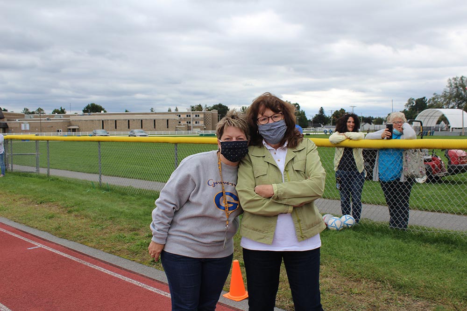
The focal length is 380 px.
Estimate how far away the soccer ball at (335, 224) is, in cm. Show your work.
Edges: (327, 224), (343, 224)
Actual size ≈ 25.9 cm
Size in pixels = 343 - 327 = 16 px
Distance = focal length * actual size / size in pixels = 380 * 25.9 / 16 = 615.1 cm
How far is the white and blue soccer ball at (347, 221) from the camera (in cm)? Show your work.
Edges: (344, 214), (351, 227)
Actual size ≈ 21.7 cm
Size in pixels = sqrt((351 - 344)^2 + (227 - 214)^2) = 15 px
Distance = focal length * actual size / size in pixels = 380 * 21.7 / 15 = 549.7 cm
